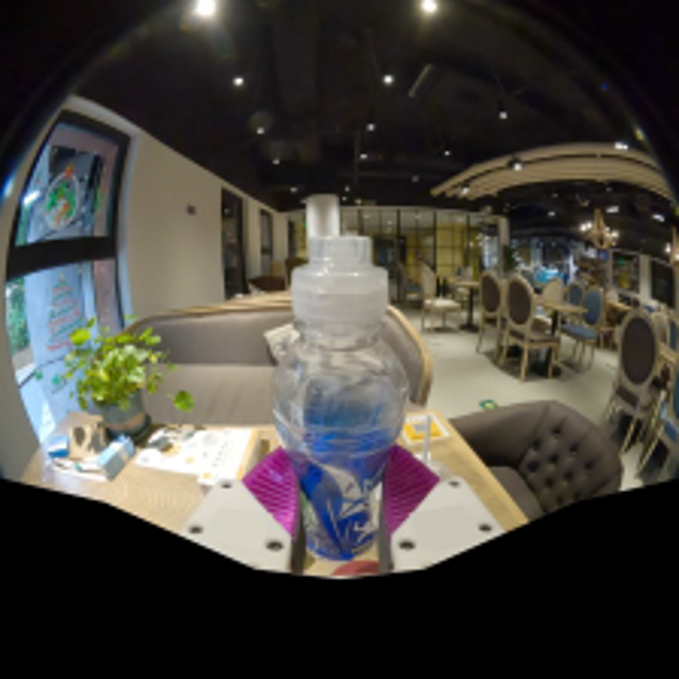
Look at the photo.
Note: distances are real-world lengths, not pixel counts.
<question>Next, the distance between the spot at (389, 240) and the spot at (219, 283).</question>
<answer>approximately 429 cm</answer>
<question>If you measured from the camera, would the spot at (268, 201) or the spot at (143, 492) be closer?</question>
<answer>the spot at (143, 492)</answer>
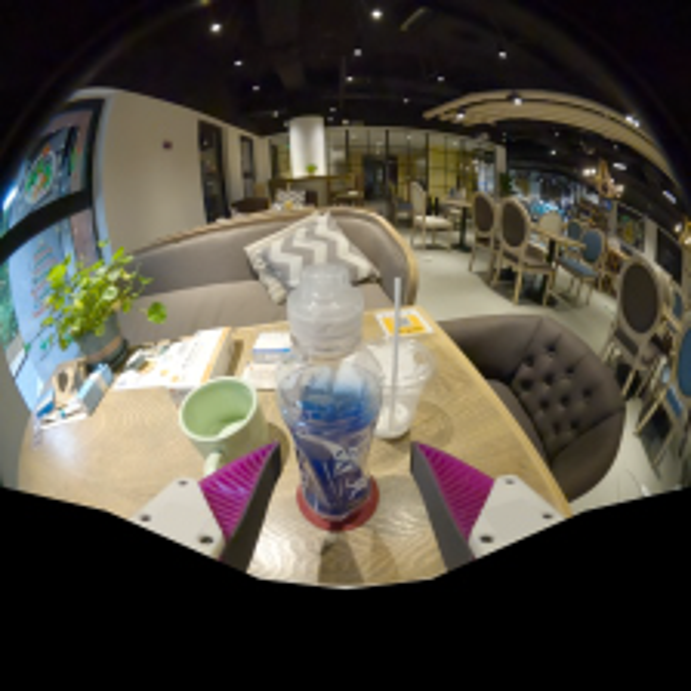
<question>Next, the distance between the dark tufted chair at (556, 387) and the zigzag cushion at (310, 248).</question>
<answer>approximately 110 cm</answer>
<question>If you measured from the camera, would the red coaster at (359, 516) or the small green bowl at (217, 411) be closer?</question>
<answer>the red coaster</answer>
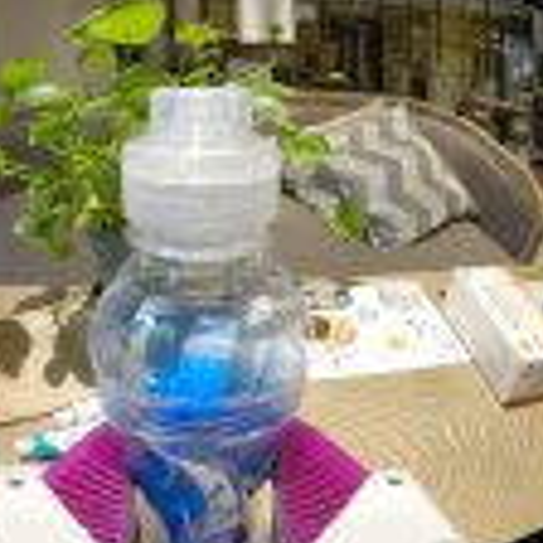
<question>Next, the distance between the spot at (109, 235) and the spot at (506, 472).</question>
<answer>approximately 38 cm</answer>
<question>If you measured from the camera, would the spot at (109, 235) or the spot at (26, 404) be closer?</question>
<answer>the spot at (26, 404)</answer>
